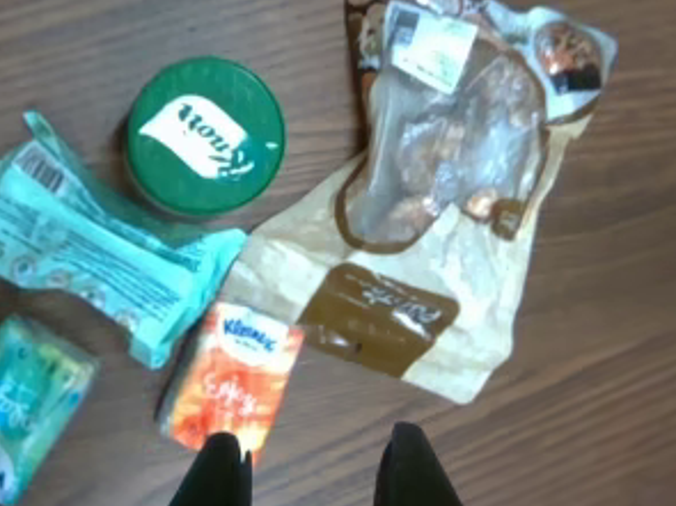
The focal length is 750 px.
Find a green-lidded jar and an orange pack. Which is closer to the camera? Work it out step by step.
Green-lidded jar: pixel (205, 127), depth ≈ 30.6 cm
Orange pack: pixel (225, 399), depth ≈ 36.5 cm
Depths: 30.6 < 36.5
Closer to the camera: green-lidded jar
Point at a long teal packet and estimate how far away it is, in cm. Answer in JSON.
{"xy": [51, 230], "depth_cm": 34.5}
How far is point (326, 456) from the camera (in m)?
0.405
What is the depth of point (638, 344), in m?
0.450
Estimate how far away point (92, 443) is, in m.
0.377
